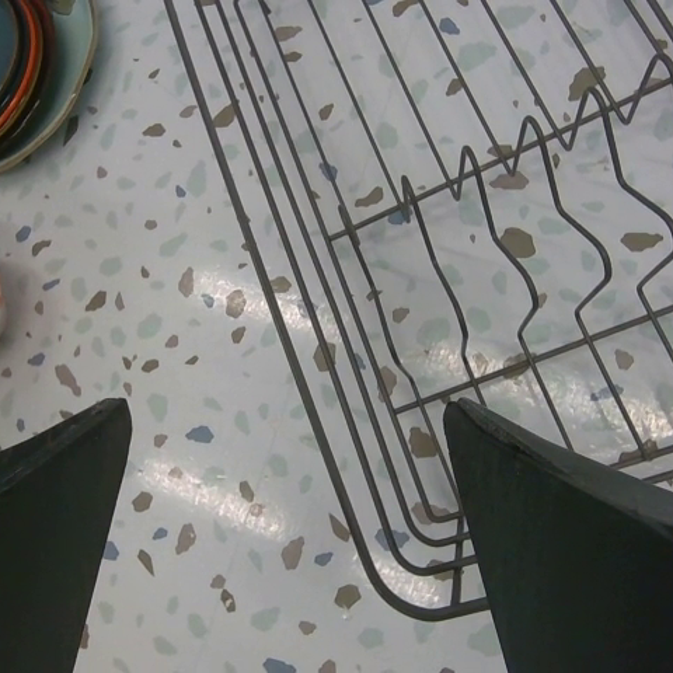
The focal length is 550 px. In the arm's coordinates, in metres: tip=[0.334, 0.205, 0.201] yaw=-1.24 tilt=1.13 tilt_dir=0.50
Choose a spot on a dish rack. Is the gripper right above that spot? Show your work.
Dish rack: at (483, 178)
Going straight down, the gripper lands at: (394, 441)
Gap right in the picture ≈ 0.059 m
Gap up in the picture ≈ 0.153 m
Picture right, in the arm's axes = (cos(yaw), sin(yaw)) = (cos(-1.24), sin(-1.24)) = (0.325, -0.946)
Picture up, in the arm's axes = (-sin(yaw), cos(yaw)) = (0.946, 0.325)
Move = gap right · picture right + gap up · picture up = 0.059 · (0.325, -0.946) + 0.153 · (0.946, 0.325) = (0.164, -0.006) m
Goal = tip + move = (0.334, 0.205) + (0.164, -0.006) = (0.498, 0.199) m
Length of the move = √(0.164² + (-0.006)²) = 0.164 m
Lined up (within 0.02 m)? 0.164 ≥ 0.02, so no
